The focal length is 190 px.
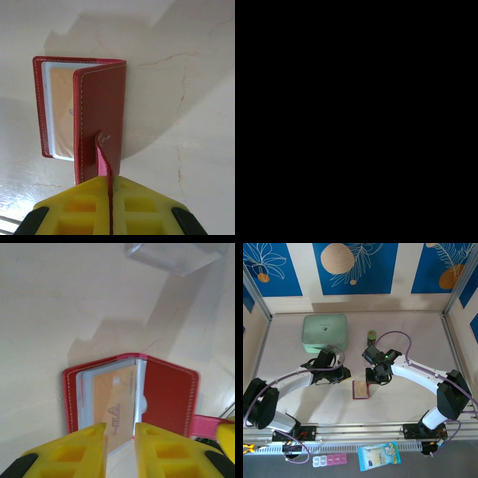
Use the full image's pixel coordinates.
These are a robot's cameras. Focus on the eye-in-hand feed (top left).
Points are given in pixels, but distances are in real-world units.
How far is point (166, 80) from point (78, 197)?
0.12 m

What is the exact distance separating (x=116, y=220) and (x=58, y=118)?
0.447 ft

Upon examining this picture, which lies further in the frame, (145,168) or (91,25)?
(145,168)

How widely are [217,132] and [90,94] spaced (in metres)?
0.12

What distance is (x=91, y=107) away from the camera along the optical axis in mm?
108

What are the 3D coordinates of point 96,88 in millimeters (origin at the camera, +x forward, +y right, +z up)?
(110, -12, 16)

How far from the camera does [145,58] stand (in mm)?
154

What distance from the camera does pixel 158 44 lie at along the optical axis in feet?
0.49

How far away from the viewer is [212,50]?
0.470ft

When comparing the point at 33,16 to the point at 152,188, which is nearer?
the point at 33,16

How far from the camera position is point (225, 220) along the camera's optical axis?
0.19 m

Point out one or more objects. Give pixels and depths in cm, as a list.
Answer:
- open card holder (101,102): 12.1 cm

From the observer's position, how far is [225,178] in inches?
6.93

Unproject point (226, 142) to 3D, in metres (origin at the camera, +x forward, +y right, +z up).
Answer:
(0.165, 0.091, -0.021)

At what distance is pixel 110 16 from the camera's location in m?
0.15

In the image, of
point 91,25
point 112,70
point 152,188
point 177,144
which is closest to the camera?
point 112,70

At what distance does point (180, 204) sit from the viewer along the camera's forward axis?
2.62 inches

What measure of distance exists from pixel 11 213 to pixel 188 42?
305 millimetres
